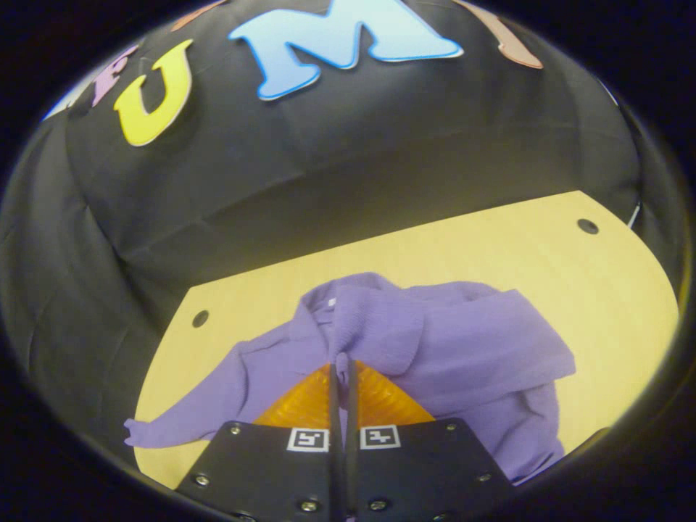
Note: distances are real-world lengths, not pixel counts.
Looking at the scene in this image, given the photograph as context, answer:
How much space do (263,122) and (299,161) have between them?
0.12m

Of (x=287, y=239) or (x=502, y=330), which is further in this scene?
(x=287, y=239)

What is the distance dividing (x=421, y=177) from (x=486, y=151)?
160mm

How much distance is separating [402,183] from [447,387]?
0.40 metres

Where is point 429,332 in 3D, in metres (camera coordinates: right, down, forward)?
(0.066, 0.065, 0.170)

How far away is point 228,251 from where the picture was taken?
1.778 ft

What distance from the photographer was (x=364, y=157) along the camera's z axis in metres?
0.39

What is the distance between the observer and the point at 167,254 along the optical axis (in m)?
0.55

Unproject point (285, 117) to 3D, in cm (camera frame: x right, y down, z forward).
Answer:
(-10.9, -29.1, 32.9)

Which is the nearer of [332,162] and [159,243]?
[332,162]

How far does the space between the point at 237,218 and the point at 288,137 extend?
23.7cm

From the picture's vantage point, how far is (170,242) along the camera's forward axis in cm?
52.4

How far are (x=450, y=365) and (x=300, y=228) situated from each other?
1.400ft

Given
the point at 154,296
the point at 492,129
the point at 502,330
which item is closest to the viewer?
the point at 502,330

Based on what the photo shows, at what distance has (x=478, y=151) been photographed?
0.36 meters

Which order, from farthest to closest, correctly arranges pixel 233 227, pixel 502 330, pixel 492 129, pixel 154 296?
pixel 154 296 → pixel 233 227 → pixel 492 129 → pixel 502 330

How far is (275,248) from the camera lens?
530 mm

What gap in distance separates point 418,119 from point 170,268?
81.3cm

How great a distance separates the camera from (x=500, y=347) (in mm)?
142

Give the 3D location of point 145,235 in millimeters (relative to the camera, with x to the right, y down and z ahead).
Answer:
(-619, -93, 504)

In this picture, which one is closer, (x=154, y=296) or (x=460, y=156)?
(x=460, y=156)

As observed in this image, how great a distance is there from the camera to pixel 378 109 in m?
0.32

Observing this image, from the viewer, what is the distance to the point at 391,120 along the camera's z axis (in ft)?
1.08
